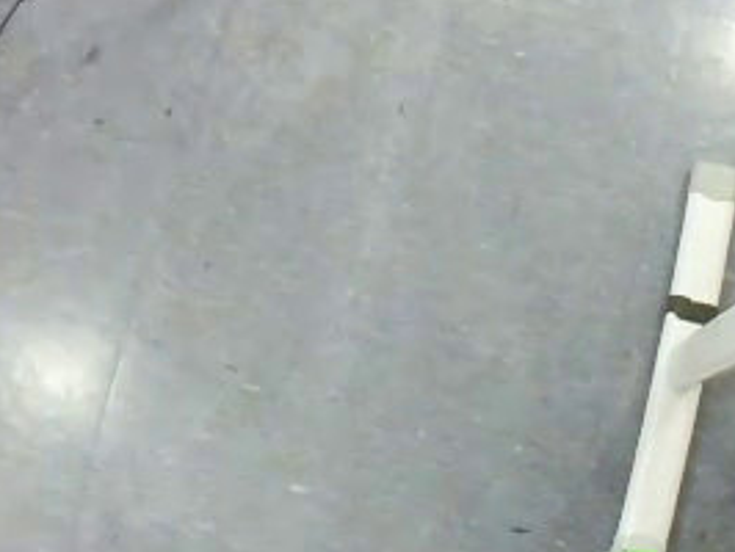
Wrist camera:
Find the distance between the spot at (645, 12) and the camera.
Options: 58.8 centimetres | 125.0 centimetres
125.0 centimetres
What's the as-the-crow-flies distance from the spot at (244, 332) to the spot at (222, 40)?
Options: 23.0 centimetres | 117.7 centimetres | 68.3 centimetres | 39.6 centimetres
39.6 centimetres
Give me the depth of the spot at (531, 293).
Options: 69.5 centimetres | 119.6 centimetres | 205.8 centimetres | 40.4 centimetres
119.6 centimetres
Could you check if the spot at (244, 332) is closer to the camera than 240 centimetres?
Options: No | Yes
Yes
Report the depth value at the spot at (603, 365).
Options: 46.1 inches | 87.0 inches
46.1 inches
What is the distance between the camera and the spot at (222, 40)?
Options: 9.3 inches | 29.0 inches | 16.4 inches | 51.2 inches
51.2 inches
